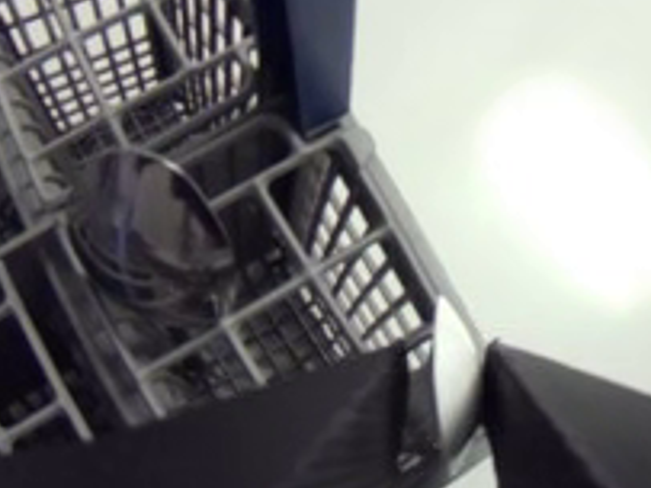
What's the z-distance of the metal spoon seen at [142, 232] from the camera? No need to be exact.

That's 11 centimetres.

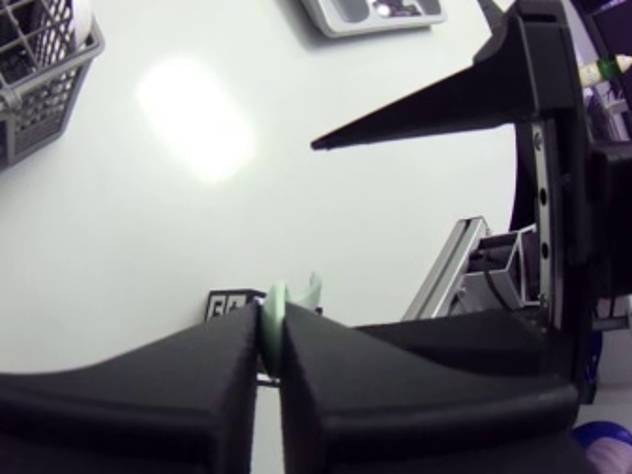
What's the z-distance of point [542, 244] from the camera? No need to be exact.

That's 15 centimetres.

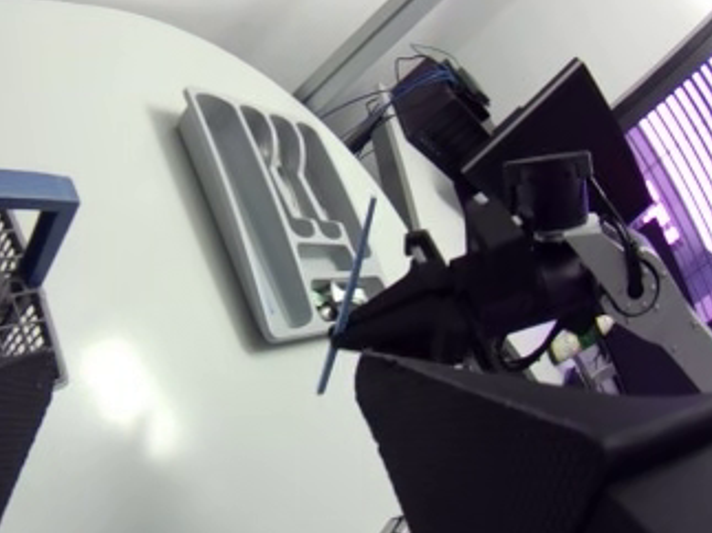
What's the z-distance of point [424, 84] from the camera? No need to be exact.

That's 141 centimetres.

